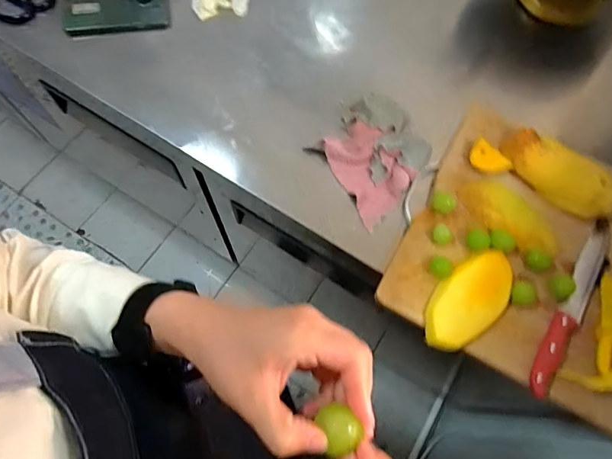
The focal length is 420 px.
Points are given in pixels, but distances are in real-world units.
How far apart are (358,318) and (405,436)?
366mm

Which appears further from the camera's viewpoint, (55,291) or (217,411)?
(217,411)

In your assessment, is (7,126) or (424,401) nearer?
(424,401)

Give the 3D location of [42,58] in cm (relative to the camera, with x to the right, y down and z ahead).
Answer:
(-41.9, -27.2, 68.5)

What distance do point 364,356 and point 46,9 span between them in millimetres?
777

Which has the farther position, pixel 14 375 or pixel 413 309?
pixel 413 309

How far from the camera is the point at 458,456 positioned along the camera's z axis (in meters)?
0.955

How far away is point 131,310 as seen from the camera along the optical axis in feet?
0.983

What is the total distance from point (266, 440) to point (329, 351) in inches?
2.35

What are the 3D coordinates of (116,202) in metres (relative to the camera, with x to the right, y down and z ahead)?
(-0.630, -0.090, 1.429)

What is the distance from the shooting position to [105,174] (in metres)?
1.454

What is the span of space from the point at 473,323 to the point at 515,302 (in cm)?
7.3

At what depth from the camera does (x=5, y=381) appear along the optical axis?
20.8 centimetres

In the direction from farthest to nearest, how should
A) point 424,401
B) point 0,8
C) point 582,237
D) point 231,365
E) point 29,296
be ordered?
point 424,401
point 0,8
point 582,237
point 29,296
point 231,365

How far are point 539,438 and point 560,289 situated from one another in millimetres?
325

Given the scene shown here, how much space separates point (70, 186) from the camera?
1443 mm

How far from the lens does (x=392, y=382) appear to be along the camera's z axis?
4.176ft

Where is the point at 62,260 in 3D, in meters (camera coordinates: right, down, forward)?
(-0.188, 0.024, 0.332)

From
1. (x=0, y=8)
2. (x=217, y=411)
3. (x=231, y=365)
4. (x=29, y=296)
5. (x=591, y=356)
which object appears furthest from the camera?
(x=0, y=8)

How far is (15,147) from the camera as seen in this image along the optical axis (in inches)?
57.38

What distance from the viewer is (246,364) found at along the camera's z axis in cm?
25.3

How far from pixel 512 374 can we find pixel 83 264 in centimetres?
48.2

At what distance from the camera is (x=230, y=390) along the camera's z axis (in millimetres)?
253
